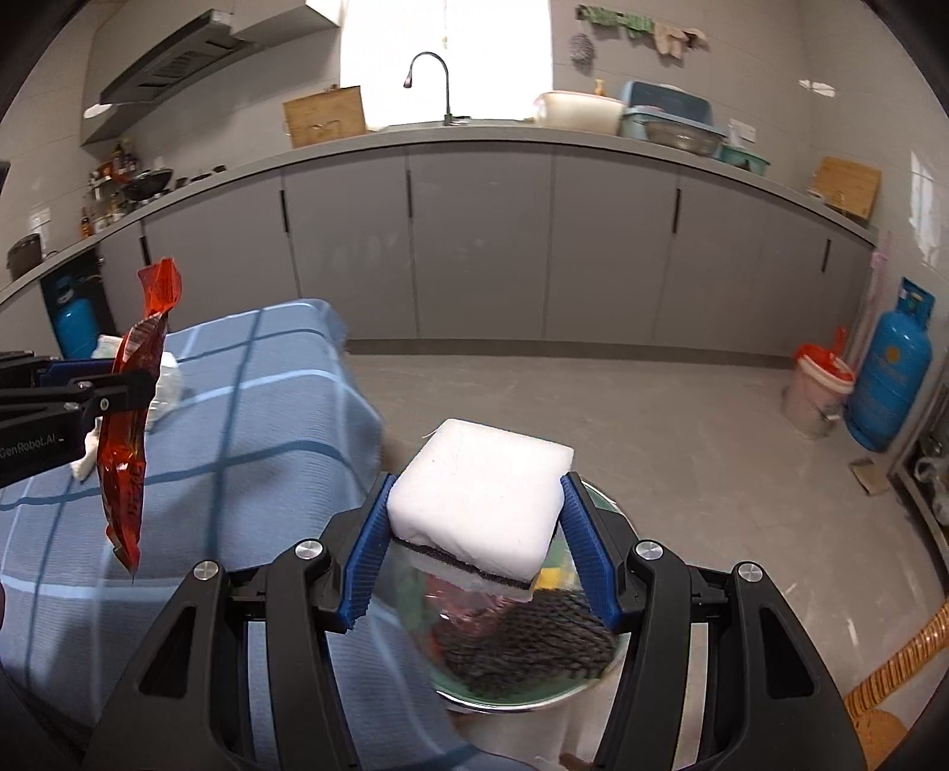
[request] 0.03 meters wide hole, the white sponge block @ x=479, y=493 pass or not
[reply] No.
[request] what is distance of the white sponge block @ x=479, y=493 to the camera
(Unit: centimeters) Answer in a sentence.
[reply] Measured from the camera, the white sponge block @ x=479, y=493 is 10.8 centimeters away.
